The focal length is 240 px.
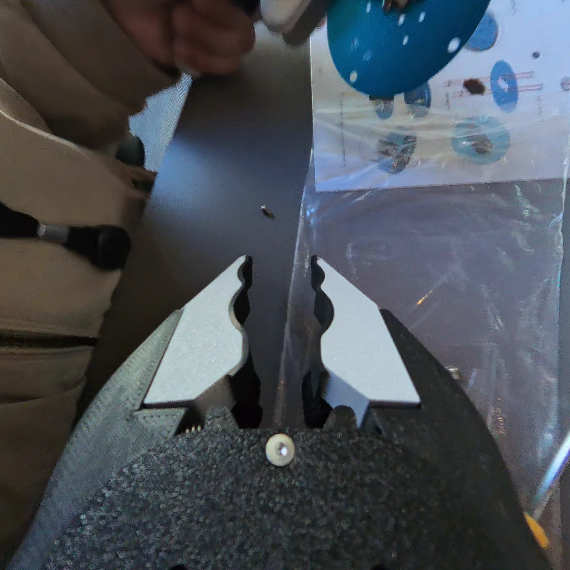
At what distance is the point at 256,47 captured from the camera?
0.671 ft

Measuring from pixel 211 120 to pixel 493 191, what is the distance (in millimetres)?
222

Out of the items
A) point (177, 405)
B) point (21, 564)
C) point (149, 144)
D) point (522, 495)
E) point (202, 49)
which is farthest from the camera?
point (149, 144)

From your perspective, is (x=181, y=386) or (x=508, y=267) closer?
(x=181, y=386)

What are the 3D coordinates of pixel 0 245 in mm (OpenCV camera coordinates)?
(-159, -22, 134)

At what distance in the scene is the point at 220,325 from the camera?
0.282 ft

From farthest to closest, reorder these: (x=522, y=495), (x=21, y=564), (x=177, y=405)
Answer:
(x=522, y=495)
(x=177, y=405)
(x=21, y=564)

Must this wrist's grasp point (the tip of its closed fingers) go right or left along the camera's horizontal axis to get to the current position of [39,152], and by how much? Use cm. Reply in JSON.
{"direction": "left", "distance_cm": 15.4}

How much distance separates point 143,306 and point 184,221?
0.233 feet

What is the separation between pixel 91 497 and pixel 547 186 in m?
0.28

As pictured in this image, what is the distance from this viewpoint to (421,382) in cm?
6.7

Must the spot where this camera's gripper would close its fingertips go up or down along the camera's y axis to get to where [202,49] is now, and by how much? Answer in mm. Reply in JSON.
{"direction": "up", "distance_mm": 151}

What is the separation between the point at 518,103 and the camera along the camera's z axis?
0.583ft

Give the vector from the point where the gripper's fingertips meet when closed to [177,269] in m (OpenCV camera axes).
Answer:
(-0.080, 0.003, 0.028)

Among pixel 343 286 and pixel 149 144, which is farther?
pixel 149 144

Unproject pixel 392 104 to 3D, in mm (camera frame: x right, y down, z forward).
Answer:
(84, -141, 186)

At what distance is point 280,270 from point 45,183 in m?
0.16

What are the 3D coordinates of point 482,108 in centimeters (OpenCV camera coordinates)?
(14.8, -13.2, 18.0)

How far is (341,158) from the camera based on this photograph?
0.18 m

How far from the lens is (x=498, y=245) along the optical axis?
16.5 centimetres

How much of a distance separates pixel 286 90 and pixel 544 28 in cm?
20.1

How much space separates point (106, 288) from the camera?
178 millimetres

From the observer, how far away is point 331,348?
78 mm

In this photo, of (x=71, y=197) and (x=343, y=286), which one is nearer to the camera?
(x=343, y=286)

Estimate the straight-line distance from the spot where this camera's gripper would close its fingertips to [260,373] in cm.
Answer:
7.9

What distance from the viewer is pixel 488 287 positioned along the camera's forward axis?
0.16m

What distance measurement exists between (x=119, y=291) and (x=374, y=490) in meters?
0.20
